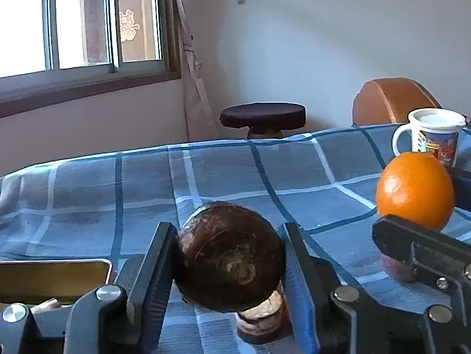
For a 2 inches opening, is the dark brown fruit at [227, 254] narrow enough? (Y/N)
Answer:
Y
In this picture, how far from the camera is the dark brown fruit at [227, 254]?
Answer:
About 3.9 inches
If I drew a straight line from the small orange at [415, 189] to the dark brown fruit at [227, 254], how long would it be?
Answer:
About 3.0 inches
